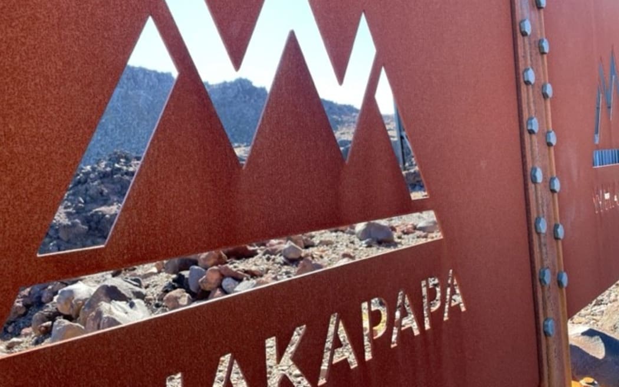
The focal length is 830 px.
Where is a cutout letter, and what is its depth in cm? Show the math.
Pixel: (285, 361)
Opposite edges: (277, 386), (296, 327)
Apparent size = sqrt((296 - 277)^2 + (386 - 327)^2) = 62 px
Actual size ≈ 12.0 cm
Depth = focal length * actual size / apparent size = 830 * 12.0 / 62 = 160.6 cm
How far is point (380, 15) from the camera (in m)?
1.263
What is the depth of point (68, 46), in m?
0.983
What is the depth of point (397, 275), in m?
1.263
